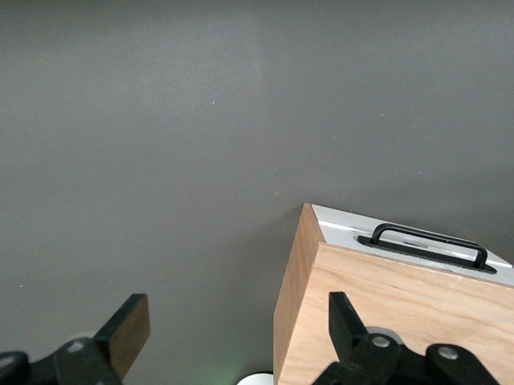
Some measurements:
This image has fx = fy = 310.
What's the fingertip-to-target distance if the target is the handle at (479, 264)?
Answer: About 43.7 cm.
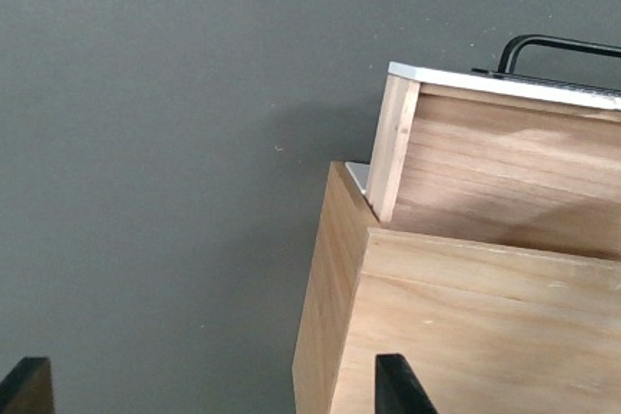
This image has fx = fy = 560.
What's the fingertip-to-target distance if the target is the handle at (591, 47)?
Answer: About 38.4 cm.
